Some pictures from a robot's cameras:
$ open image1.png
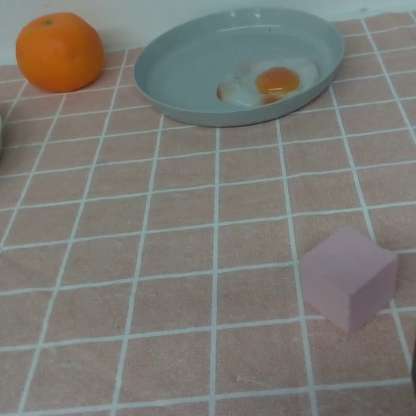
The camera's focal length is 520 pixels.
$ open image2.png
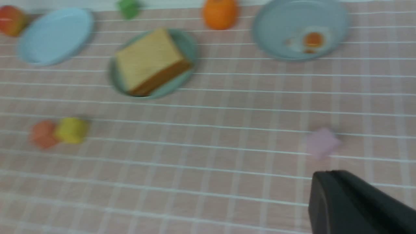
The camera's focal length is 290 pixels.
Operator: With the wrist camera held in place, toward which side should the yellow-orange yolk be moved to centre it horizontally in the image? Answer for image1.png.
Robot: left
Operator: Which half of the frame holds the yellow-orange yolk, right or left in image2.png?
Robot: right
